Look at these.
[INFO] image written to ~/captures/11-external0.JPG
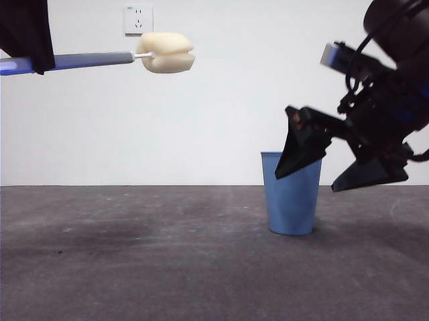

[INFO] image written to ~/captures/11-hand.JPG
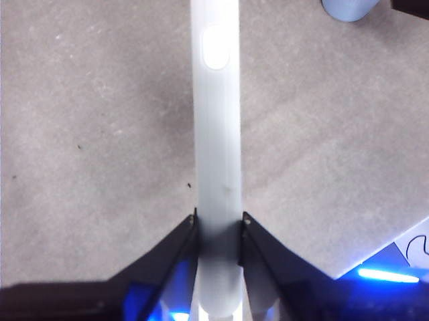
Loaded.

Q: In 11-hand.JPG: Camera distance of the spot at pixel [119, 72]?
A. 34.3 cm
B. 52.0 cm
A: A. 34.3 cm
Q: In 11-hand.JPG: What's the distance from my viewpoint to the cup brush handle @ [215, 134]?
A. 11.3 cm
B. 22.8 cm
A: A. 11.3 cm
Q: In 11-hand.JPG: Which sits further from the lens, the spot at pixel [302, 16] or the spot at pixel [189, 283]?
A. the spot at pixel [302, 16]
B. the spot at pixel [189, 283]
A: A. the spot at pixel [302, 16]
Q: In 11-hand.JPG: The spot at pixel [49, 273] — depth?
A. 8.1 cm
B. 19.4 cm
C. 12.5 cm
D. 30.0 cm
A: D. 30.0 cm
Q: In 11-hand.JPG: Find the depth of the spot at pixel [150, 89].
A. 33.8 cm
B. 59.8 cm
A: A. 33.8 cm
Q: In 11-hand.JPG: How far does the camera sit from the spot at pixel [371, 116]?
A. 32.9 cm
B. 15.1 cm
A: A. 32.9 cm
